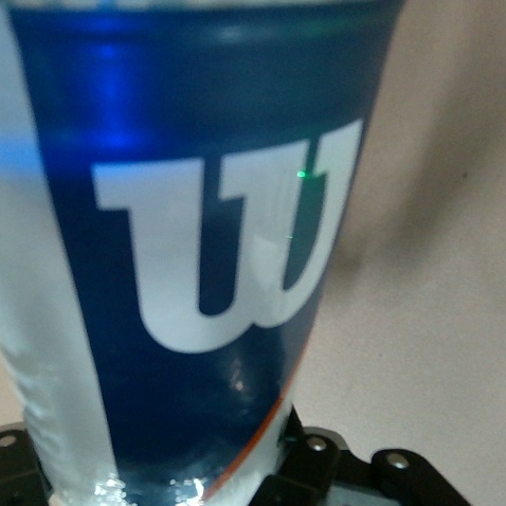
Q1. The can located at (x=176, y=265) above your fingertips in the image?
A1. yep

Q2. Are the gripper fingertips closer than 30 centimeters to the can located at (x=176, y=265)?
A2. yep

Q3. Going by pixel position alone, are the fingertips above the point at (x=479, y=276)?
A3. nope

